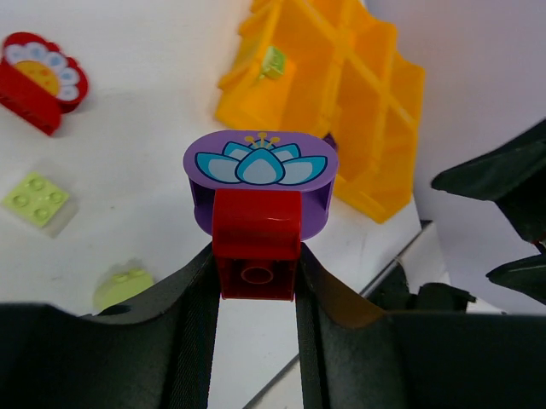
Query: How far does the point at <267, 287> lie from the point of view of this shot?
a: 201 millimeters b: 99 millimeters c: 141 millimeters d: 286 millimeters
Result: c
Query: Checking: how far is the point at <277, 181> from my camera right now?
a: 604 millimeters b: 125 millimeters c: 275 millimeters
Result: b
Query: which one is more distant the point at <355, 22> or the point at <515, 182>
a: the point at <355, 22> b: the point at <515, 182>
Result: a
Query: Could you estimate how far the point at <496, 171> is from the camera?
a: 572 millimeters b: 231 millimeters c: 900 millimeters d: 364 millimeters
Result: b
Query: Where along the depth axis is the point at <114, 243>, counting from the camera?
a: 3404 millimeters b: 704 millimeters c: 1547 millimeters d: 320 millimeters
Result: d
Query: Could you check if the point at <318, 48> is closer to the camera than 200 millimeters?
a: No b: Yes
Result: a
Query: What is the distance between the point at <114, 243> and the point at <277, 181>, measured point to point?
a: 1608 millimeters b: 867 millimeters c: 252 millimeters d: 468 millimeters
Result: c
